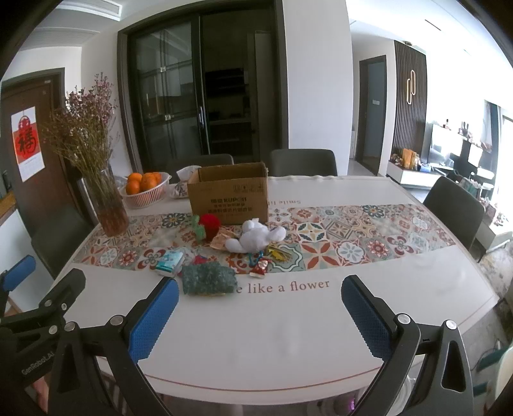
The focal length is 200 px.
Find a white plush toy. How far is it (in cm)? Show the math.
Pixel: (255, 237)
Edges: (246, 220), (261, 250)
Size in the image = √((261 − 246)² + (250 − 220)²) = 34 px
True size ≈ 8.7 cm
Depth = focal length × true size ÷ size in the image = 200 × 8.7 ÷ 34 = 51.2 cm
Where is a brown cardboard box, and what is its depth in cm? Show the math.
Pixel: (232, 192)
Edges: (188, 197), (267, 192)
Size in the image = √((267 − 188)² + (197 − 192)²) = 79 px
True size ≈ 22.9 cm
Depth = focal length × true size ÷ size in the image = 200 × 22.9 ÷ 79 = 58.0 cm
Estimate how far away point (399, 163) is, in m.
2.20
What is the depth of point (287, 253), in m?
0.48
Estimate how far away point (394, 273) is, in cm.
40.7
